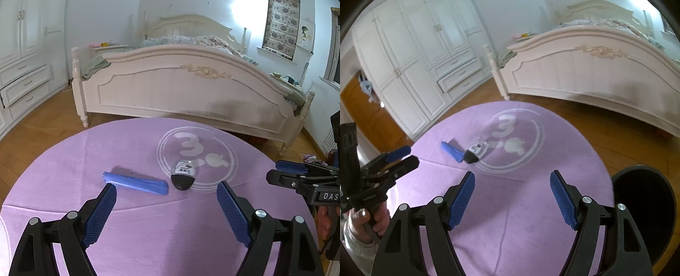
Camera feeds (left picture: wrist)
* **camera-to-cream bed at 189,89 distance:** 96 cm
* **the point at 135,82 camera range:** 95 cm
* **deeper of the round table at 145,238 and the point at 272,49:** the point at 272,49
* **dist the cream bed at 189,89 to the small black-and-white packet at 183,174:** 84 cm
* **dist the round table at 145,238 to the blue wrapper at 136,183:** 8 cm
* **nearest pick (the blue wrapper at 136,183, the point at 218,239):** the point at 218,239
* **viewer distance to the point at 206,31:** 221 cm
